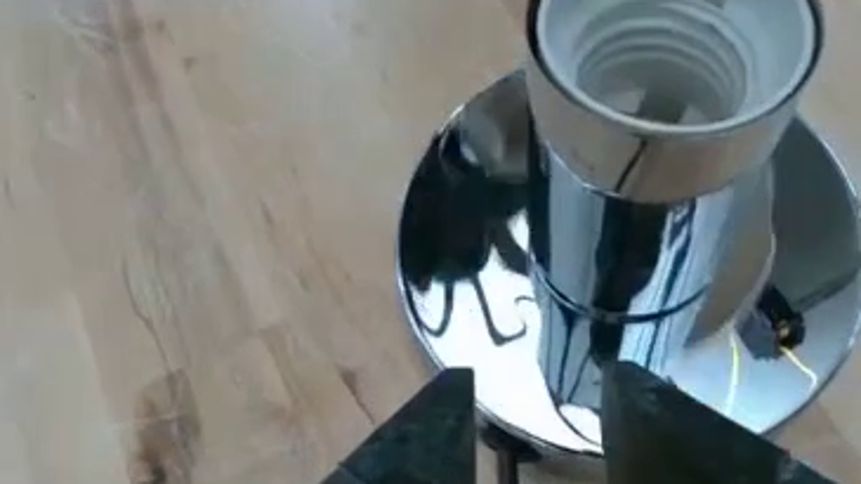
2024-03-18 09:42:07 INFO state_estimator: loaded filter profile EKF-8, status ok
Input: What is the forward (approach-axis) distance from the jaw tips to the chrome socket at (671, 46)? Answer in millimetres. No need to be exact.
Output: 25 mm
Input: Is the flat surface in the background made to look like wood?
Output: Yes, the surface has a wooden look.
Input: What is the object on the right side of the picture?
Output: It is a shiny chrome lamp holder with a round base.
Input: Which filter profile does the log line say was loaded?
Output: The log line says filter profile EKF-8 was loaded.
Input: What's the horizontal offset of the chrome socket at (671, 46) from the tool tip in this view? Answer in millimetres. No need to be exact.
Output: 20 mm to the right
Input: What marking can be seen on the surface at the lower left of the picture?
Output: There is a dark brown knot in the wood grain there.
